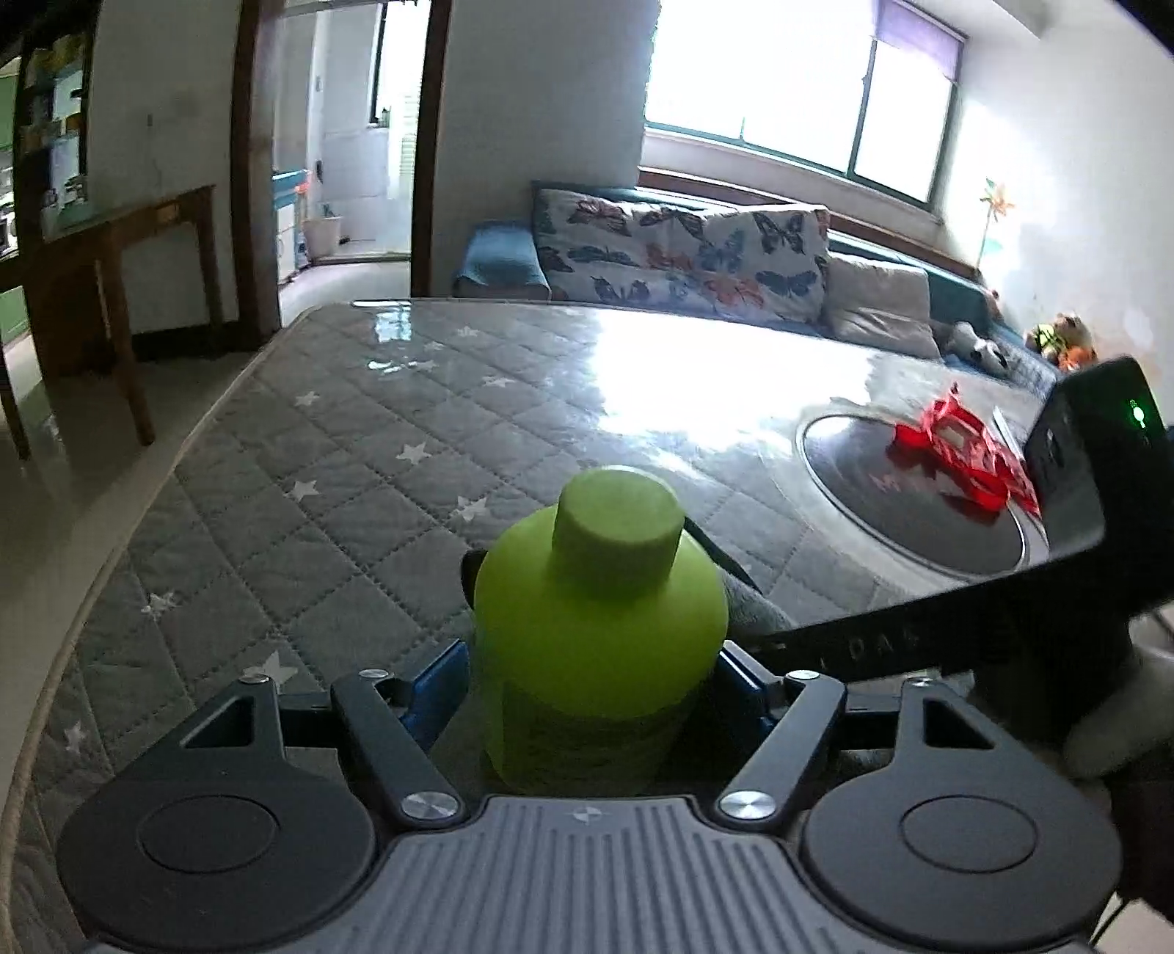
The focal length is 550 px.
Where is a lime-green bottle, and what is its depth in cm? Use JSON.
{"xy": [596, 604], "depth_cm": 10.8}
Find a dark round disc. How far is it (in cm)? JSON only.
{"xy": [910, 505], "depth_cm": 38.0}
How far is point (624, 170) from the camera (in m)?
2.03
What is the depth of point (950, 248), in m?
3.29
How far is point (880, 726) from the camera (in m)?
0.08
